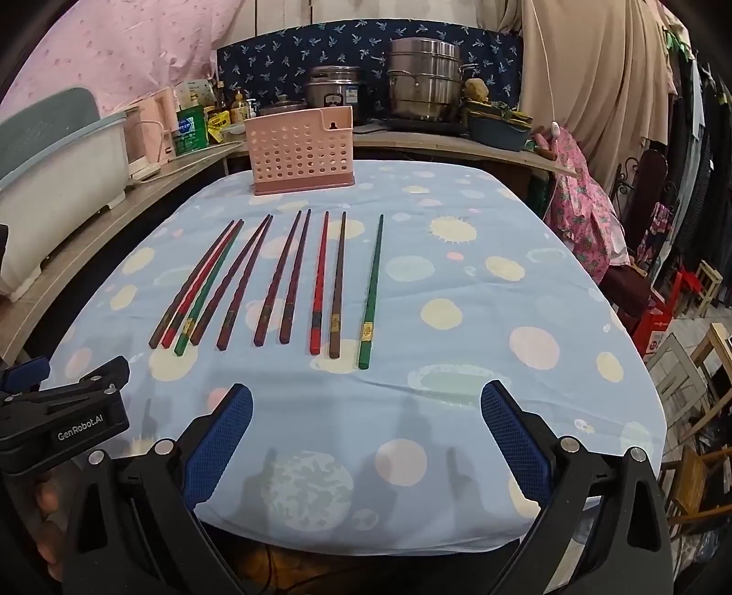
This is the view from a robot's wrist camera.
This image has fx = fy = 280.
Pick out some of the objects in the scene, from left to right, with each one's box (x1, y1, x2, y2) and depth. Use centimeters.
1. brown chopstick: [149, 220, 235, 349], 21.6 cm
2. red chopstick: [161, 219, 244, 348], 22.9 cm
3. green chopstick: [174, 225, 243, 357], 22.2 cm
4. brown chopstick: [190, 215, 271, 346], 22.1 cm
5. brown chopstick: [216, 216, 273, 351], 21.6 cm
6. pink plastic basket: [245, 106, 355, 195], 42.3 cm
7. brown chopstick: [253, 211, 301, 346], 21.2 cm
8. brown chopstick: [280, 209, 311, 344], 21.4 cm
9. silver rice cooker: [305, 65, 368, 124], 79.0 cm
10. red chopstick: [310, 211, 329, 355], 22.5 cm
11. brown chopstick: [329, 211, 346, 359], 21.2 cm
12. green chopstick: [358, 214, 384, 369], 19.7 cm
13. pink floral cloth: [544, 128, 629, 284], 75.1 cm

